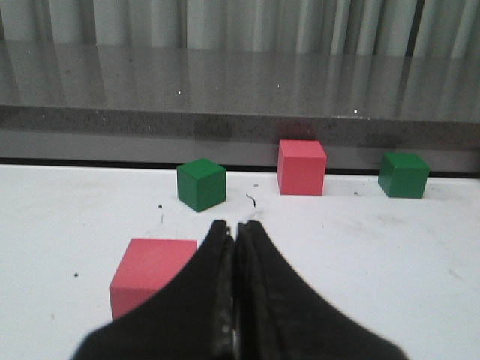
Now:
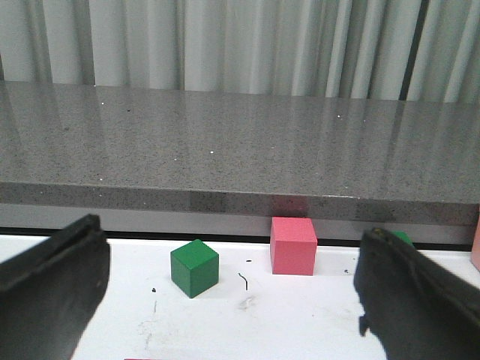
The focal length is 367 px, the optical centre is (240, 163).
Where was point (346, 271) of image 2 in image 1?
[355, 193]
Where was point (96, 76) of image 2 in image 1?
[97, 37]
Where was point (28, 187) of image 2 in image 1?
[29, 111]
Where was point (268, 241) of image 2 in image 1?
[275, 168]
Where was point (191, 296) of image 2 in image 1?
[198, 210]
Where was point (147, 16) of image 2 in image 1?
out of view
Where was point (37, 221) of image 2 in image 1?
[39, 149]
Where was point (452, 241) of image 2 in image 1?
[464, 170]
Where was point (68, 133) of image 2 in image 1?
[69, 74]
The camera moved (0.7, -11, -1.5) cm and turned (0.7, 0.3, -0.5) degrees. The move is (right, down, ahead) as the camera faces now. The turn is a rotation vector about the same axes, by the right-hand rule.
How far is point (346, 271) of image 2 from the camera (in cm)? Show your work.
Same point in image 1: (355, 193)
Lens distortion: small
Without the rotation = (355, 193) rotated by (-0.7, -0.3, 0.5) degrees = (353, 198)
Shift in y = 198 - 271 = -73 px
Pixels from centre = 198 - 163 = 35 px
Depth = (focal length * move down - pixels from centre * move ahead) / shift = (367 * (-11) - 35 * (-1.5)) / (-73) = (-4037 - (-52.5)) / (-73) = -3984.5 / (-73) = 54.6 cm
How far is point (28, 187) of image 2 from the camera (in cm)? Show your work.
Same point in image 1: (29, 111)
Lens distortion: small
Without the rotation = (29, 111) rotated by (-0.7, -0.3, 0.5) degrees = (27, 114)
Shift in y = 114 - 187 = -73 px
Pixels from centre = 114 - 163 = -49 px
Depth = (focal length * move down - pixels from centre * move ahead) / shift = (367 * (-11) - (-49) * (-1.5)) / (-73) = (-4037 - 73.5) / (-73) = -4110.5 / (-73) = 56.3 cm
